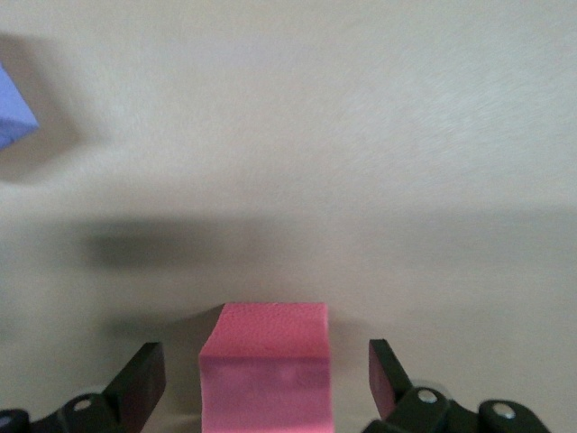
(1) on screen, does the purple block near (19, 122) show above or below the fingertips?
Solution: above
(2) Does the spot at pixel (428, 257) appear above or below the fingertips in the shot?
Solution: above
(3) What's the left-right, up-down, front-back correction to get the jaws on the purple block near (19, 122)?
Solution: 13.8 centimeters to the left, then 10.9 centimeters up, then 4.1 centimeters forward
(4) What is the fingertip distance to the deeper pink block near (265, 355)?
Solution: 2.0 centimeters
